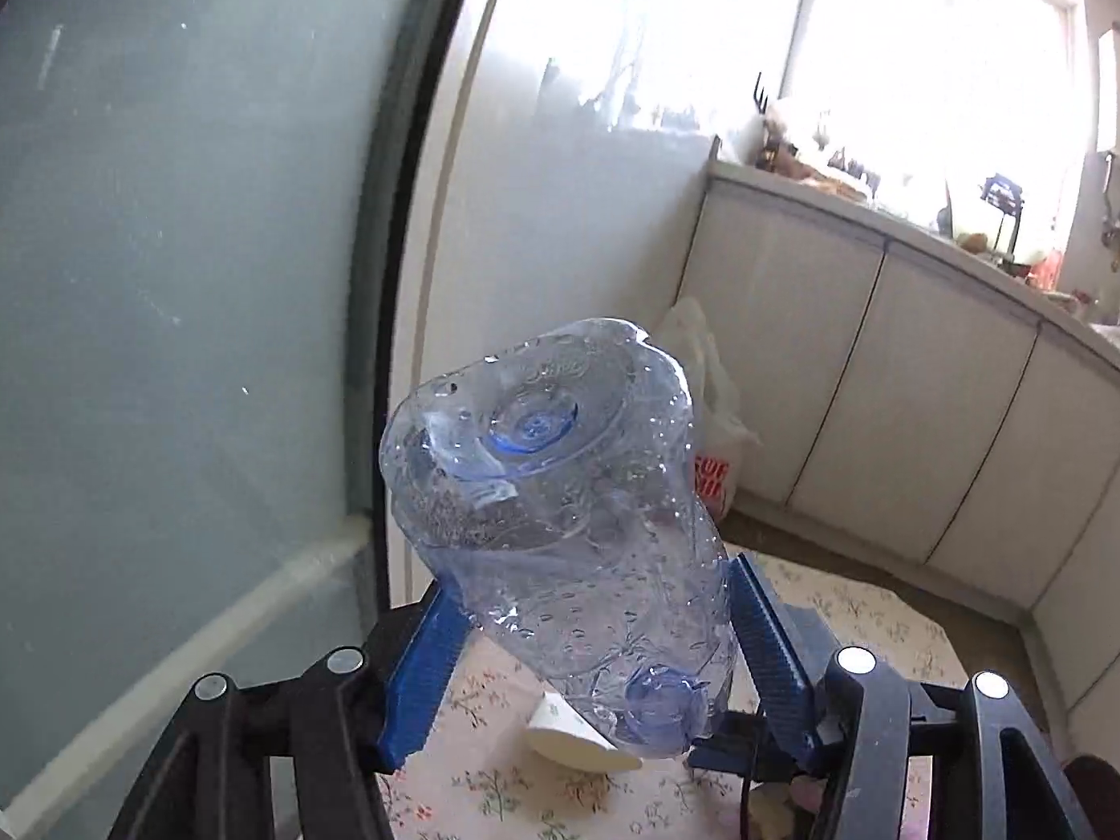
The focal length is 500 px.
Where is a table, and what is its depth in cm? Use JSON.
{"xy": [531, 809], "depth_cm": 28.1}
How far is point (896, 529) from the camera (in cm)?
102.0
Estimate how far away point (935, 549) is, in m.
0.987
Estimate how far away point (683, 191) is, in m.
0.839
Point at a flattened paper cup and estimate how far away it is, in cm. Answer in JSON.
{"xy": [566, 736], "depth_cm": 30.9}
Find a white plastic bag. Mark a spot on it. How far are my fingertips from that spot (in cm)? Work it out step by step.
Where the fingertips would meet: pixel (600, 569), depth ≈ 13.1 cm
White plastic bag: pixel (712, 422), depth ≈ 92.6 cm
Ahead = object depth - fingertip depth = 92.6 - 13.1 = 79.5 cm
Right of the fingertips ≈ 21.0 cm
Down from the fingertips ≈ -7.0 cm
Total distance = sqrt(ahead^2 + right^2 + down^2) = sqrt(79.5^2 + 21.0^2 + (-7.0)^2) = 82.5 cm
